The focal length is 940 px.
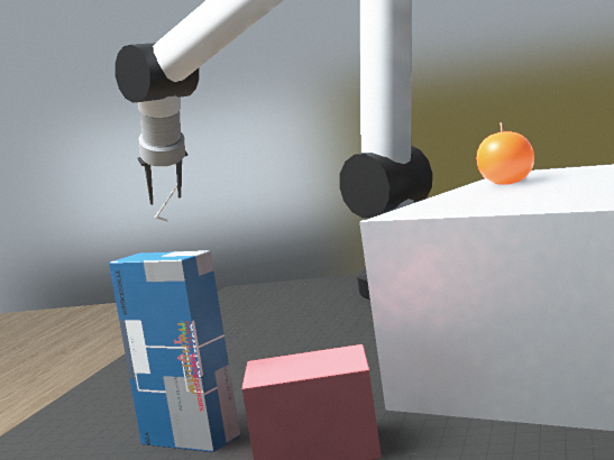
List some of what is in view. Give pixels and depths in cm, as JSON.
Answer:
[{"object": "box", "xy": [310, 411], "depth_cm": 79.0}]

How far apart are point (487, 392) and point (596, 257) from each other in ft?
0.55

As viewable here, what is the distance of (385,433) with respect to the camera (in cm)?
85.4

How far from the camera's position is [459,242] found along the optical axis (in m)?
0.83

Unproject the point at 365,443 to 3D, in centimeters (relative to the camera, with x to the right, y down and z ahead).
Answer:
(4.9, 18.1, 79.4)

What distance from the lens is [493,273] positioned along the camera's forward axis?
81.7cm

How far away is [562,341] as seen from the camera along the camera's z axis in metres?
0.79

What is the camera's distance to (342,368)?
0.80 m

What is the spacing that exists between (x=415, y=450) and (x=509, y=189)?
12.27 inches

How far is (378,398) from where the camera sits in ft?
3.12

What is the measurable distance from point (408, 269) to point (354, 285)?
0.66m

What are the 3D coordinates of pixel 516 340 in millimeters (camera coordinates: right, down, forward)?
(184, 97, 816)

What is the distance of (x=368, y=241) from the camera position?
889 mm

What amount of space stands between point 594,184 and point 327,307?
0.57m

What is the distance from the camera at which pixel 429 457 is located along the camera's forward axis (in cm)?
78.5
